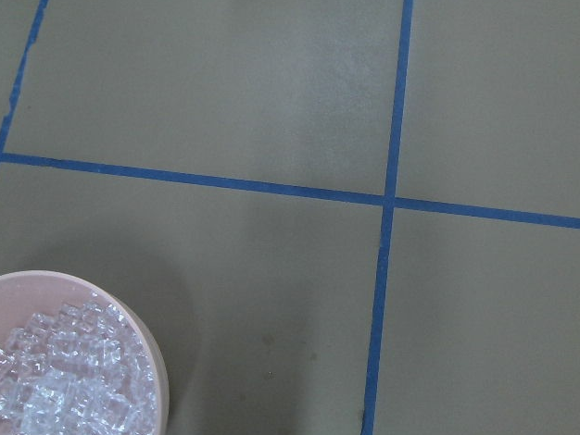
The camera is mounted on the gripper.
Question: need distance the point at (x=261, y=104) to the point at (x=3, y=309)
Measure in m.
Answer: approximately 0.296m

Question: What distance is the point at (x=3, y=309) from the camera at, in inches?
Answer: approximately 13.9in

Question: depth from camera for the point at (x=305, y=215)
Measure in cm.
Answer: approximately 41.3cm

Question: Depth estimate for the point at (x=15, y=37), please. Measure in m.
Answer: approximately 0.475m

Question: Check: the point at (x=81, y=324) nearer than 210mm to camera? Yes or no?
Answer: no

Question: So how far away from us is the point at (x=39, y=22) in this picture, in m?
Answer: approximately 0.478m

